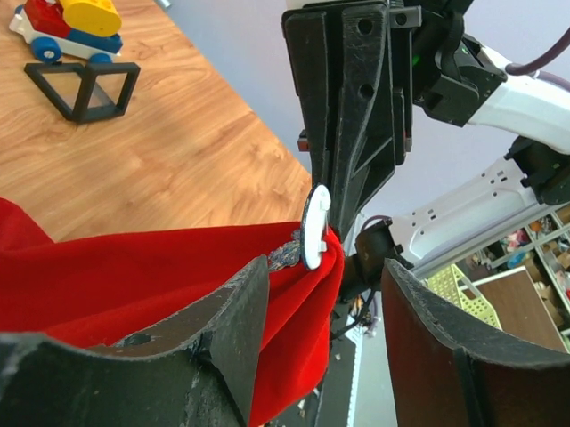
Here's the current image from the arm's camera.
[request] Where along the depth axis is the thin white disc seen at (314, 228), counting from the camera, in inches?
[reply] Close to 7.2 inches.
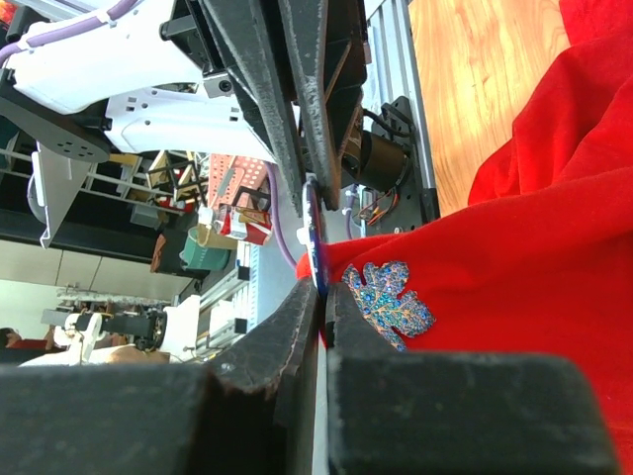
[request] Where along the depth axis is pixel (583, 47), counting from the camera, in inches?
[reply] Close to 12.1 inches.
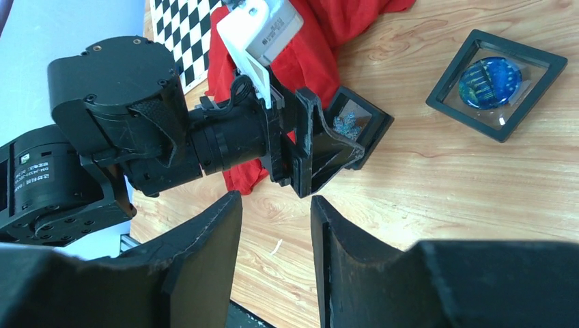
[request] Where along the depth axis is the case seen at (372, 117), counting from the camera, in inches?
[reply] Close to 12.0 inches.
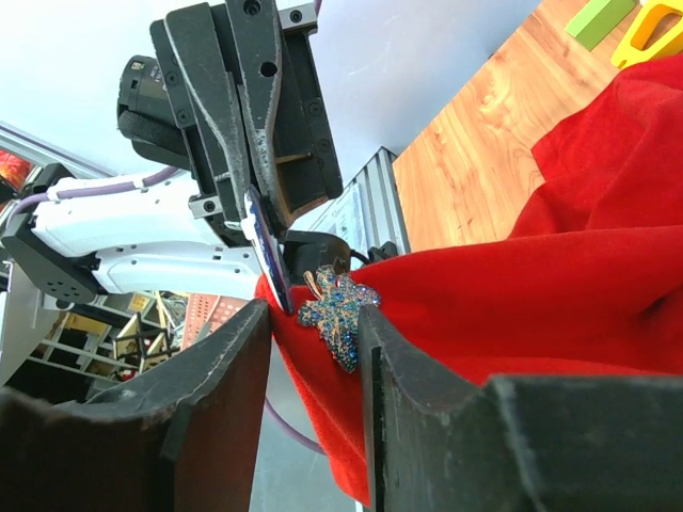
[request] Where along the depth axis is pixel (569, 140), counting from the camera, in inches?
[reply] Close to 16.4 inches.
